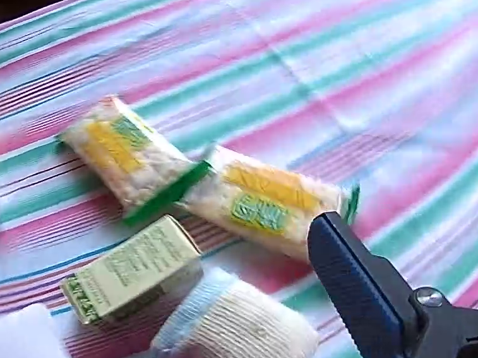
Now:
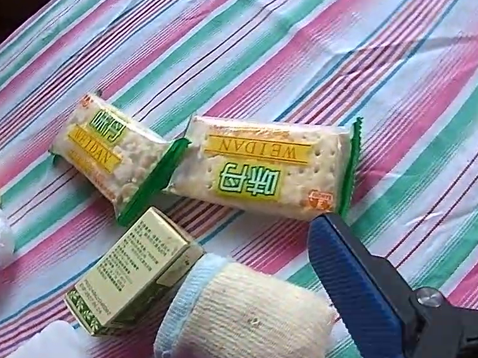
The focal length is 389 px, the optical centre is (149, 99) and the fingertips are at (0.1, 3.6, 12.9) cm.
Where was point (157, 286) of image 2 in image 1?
[158, 289]
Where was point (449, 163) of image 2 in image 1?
[420, 239]
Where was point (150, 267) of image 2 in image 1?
[160, 270]
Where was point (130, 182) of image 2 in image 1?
[147, 188]
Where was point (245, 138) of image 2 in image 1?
[262, 177]
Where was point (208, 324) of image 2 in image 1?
[218, 328]
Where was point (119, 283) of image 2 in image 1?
[125, 279]
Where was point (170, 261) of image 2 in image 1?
[180, 267]
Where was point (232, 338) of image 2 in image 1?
[239, 343]
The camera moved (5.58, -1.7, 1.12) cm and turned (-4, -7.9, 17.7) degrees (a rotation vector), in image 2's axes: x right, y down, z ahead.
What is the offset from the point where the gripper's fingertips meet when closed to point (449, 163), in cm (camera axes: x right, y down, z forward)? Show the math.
Same point in image 1: (420, 239)
Lens distortion: too large to triangulate
Depth by eye ≈ 15.6 cm
Right of the camera ≈ 15.6 cm
Down from the camera ≈ 3.3 cm
Offset = (right, down, depth) - fingertips = (15.6, 3.3, 15.6) - (0.1, 3.6, 12.9) = (15.5, -0.3, 2.7) cm
Between the fingers? no
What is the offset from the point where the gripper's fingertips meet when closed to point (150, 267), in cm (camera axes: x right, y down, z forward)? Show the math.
Same point in image 1: (160, 270)
Lens distortion: large, but it has little effect on this depth
Corrected for the turn = (160, 270) rotated by (4, 7.9, -17.7) degrees = (260, 223)
Disparity in x = 260 - 150 = 110 px
Pixels from centre = 260 - 149 = 111 px
Depth = (focal length · move right - pixels from centre · move ahead) / disparity = (389 · 5.58 - 111 · 1.12) / 110 = (2170.62 - 124.32) / 110 = 2046.3 / 110 = 18.6 cm
Right of the camera ≈ 0.0 cm
Down from the camera ≈ 8.6 cm
Offset = (right, down, depth) - fingertips = (0.0, 8.6, 18.6) - (0.1, 3.6, 12.9) = (-0.1, 5.0, 5.7) cm
Between the fingers? no
